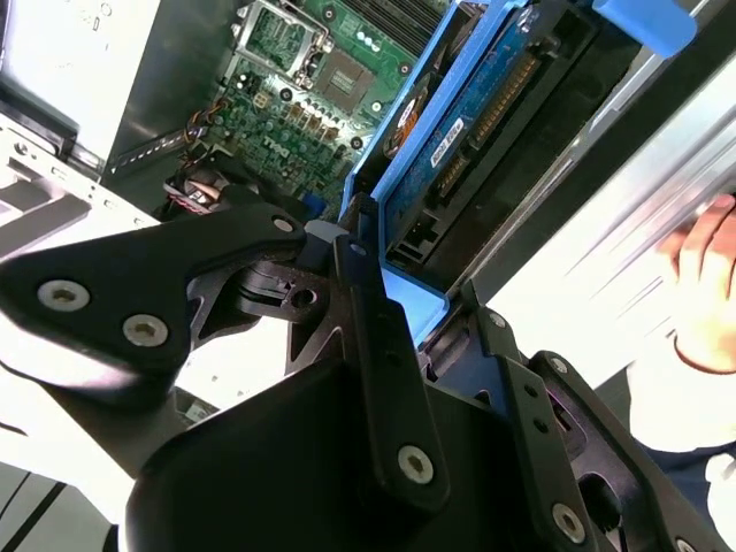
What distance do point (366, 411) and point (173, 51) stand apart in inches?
12.20

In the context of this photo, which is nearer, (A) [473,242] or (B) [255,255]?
(B) [255,255]

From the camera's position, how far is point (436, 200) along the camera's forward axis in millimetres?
135

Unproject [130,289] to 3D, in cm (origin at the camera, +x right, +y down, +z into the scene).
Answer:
(-3.7, 0.2, 7.2)

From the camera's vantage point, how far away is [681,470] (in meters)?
0.589

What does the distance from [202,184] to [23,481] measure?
1154 mm

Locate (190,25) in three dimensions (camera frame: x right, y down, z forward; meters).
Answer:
(-0.117, -0.164, 0.299)

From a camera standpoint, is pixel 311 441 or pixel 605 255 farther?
pixel 605 255

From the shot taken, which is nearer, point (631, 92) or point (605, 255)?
point (631, 92)

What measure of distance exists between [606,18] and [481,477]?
105mm

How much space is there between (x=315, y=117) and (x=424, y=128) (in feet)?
0.929

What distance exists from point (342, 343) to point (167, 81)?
301 mm

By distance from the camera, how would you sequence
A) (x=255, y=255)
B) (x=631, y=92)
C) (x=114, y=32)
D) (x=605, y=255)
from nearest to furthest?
(x=255, y=255) → (x=631, y=92) → (x=114, y=32) → (x=605, y=255)

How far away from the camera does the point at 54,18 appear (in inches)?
10.30

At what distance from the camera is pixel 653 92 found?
226mm

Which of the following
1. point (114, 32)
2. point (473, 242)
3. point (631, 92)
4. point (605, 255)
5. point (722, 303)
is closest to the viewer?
point (473, 242)

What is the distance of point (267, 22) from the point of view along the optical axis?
36.6cm

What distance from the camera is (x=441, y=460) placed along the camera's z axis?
0.223 ft

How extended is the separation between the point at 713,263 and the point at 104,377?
0.461m

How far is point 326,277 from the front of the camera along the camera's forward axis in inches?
4.41

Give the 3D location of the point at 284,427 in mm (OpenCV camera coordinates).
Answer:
(-12, 23, 68)

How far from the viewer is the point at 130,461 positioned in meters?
0.060

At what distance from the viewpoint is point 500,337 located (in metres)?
0.121
